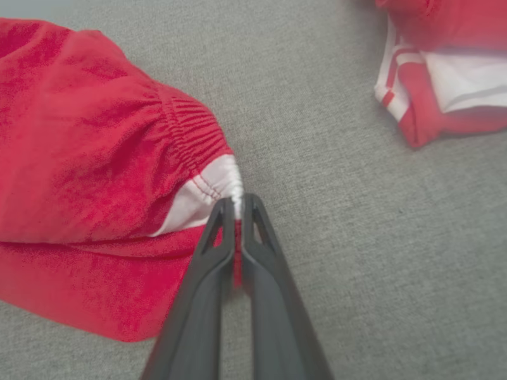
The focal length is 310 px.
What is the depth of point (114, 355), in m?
0.118
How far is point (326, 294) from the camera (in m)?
0.115
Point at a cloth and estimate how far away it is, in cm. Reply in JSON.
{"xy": [459, 93], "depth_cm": 11.6}
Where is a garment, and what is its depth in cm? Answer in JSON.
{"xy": [32, 169], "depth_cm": 10.8}
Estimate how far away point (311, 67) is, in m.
0.165
